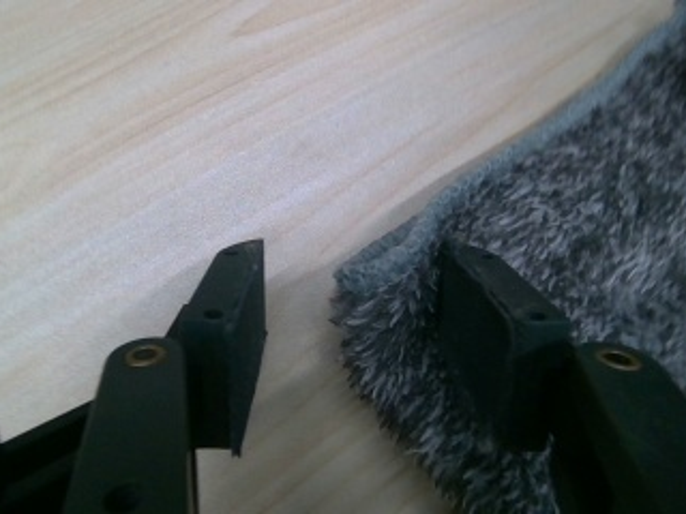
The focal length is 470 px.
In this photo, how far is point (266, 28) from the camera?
137 mm

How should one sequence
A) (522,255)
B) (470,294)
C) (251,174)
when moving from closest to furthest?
(470,294)
(522,255)
(251,174)

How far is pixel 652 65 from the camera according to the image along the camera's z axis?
0.432 ft

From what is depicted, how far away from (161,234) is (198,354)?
0.055 m

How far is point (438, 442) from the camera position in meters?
0.088

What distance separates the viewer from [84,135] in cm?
12.0

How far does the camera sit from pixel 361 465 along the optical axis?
0.105 meters

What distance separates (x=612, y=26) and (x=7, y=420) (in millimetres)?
201

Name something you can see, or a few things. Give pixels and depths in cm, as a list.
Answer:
- towel (635,215): 10.9 cm

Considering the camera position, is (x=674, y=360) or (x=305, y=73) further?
(x=305, y=73)

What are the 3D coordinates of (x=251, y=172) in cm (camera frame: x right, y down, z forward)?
(-2.4, -2.3, 12.3)

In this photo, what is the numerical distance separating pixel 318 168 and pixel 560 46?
0.286 ft

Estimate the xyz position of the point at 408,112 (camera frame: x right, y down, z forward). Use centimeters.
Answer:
(1.8, -4.1, 13.4)

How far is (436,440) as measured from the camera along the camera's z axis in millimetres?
88

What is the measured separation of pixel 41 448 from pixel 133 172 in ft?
0.253

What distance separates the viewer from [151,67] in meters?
0.129

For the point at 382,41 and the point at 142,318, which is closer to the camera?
the point at 142,318

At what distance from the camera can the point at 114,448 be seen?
0.051m
